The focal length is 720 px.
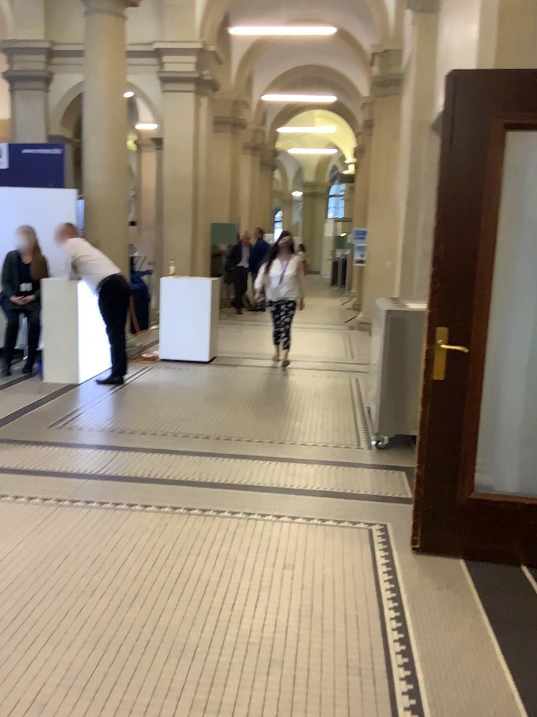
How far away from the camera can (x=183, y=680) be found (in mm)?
2349

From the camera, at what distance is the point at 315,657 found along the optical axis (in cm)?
252

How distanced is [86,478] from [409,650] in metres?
2.39

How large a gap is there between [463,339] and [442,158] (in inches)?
31.5

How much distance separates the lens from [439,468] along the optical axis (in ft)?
10.7

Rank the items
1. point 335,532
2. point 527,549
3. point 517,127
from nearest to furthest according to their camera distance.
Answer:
point 517,127, point 527,549, point 335,532

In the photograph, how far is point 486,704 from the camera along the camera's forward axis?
2.28 meters

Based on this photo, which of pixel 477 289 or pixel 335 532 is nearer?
pixel 477 289

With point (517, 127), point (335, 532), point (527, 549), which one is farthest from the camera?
point (335, 532)

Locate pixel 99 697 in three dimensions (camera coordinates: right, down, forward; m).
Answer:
(-0.53, 1.06, 2.24)

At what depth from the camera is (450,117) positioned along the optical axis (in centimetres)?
307

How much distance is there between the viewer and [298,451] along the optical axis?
15.9ft

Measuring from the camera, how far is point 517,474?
3562 mm

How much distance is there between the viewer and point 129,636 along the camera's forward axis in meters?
2.60

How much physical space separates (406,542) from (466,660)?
1.01m

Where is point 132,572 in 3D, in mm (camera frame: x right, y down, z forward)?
(-586, 926, 3087)

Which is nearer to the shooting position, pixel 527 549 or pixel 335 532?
pixel 527 549

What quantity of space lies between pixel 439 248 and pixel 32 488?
8.64ft

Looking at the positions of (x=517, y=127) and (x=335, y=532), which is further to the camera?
(x=335, y=532)

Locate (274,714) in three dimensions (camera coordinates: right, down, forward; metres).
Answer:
(0.02, 1.09, 2.19)

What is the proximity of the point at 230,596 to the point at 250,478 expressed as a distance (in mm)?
1519

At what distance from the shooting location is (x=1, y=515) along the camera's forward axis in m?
3.62

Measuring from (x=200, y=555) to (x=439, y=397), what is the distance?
131 cm
